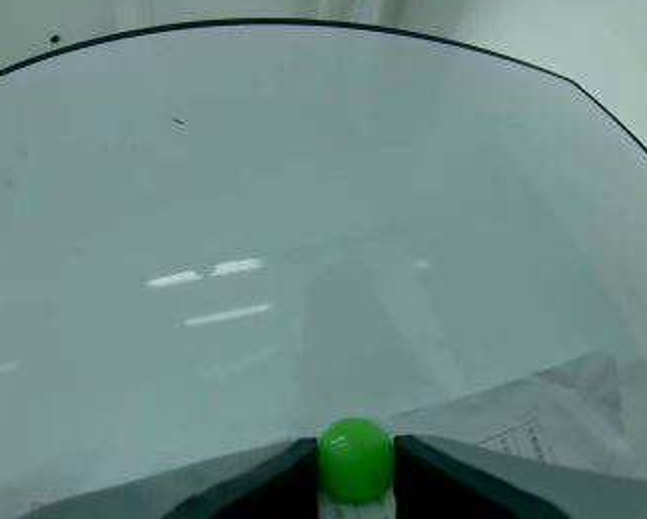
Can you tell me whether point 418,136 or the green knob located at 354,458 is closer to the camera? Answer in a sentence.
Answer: Checking point 418,136 against the green knob located at 354,458, the one with less depth is the green knob located at 354,458.
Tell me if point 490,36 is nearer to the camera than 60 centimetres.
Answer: no
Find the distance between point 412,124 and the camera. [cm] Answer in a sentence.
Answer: From the lens, point 412,124 is about 24.1 centimetres away.
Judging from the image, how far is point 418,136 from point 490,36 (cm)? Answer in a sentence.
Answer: The real-world distance between point 418,136 and point 490,36 is approximately 172.1 centimetres.
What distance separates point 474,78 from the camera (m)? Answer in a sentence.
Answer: The estimated depth of point 474,78 from the camera is 0.350 metres.
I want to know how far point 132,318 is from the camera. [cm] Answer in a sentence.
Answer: From where the picture was taken, point 132,318 is about 12.2 centimetres away.
